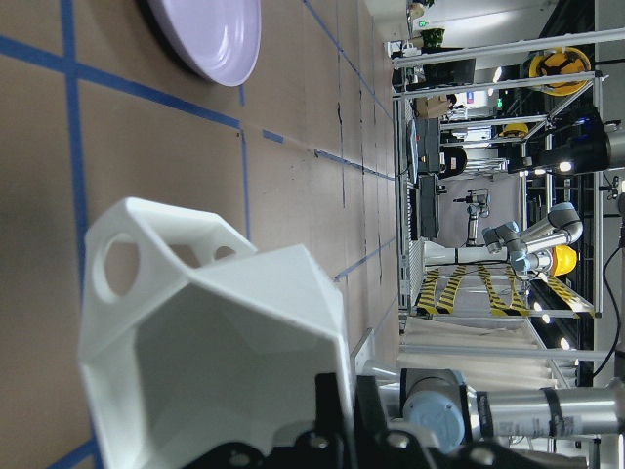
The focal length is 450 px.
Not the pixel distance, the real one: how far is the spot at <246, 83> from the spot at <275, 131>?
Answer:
3.8 inches
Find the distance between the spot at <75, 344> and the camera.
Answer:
10.8 inches
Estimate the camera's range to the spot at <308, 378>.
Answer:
7.6 inches
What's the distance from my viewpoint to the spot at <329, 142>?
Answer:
34.3 inches
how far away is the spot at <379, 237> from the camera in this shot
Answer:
57.3 inches
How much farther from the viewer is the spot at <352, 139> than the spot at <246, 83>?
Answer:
22.0 inches
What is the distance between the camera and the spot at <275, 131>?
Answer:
23.8 inches
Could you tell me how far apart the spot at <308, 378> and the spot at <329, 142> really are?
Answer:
28.4 inches
